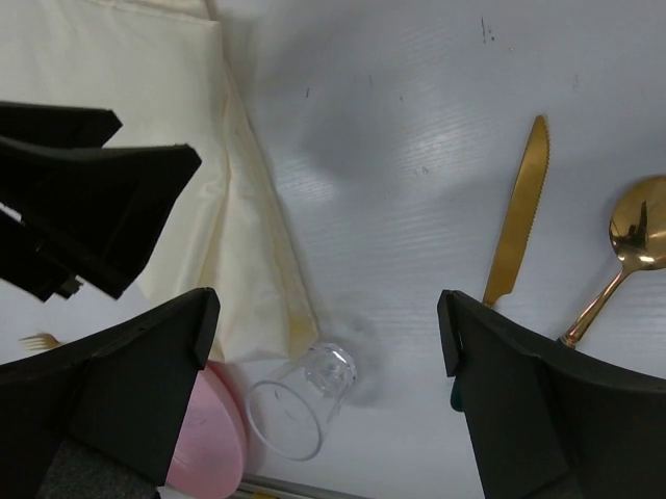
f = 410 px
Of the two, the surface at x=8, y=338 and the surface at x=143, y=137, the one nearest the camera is the surface at x=143, y=137.
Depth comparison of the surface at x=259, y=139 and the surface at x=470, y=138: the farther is the surface at x=259, y=139.
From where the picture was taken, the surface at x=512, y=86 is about 219 mm away.
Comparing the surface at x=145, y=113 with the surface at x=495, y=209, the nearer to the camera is the surface at x=495, y=209.
